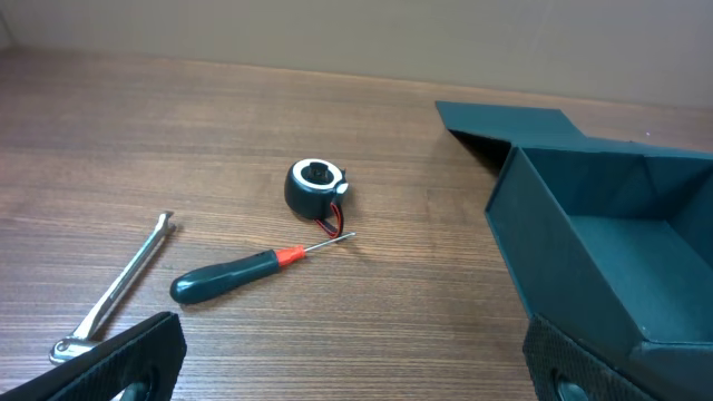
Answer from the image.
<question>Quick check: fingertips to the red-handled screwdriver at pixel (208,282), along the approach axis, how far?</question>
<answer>13.4 cm.</answer>
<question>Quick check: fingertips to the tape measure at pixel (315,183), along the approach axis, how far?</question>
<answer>22.0 cm.</answer>
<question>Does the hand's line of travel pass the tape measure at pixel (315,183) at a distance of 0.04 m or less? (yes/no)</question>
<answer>No.</answer>
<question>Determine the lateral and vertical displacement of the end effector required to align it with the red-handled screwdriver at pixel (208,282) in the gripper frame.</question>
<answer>Left 10.5 cm / down 9.2 cm.</answer>
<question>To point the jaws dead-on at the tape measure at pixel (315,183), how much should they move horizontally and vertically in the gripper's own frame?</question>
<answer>Left 3.6 cm / down 5.2 cm.</answer>
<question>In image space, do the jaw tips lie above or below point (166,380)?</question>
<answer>Above.</answer>
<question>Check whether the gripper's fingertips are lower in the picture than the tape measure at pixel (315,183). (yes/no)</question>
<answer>Yes.</answer>
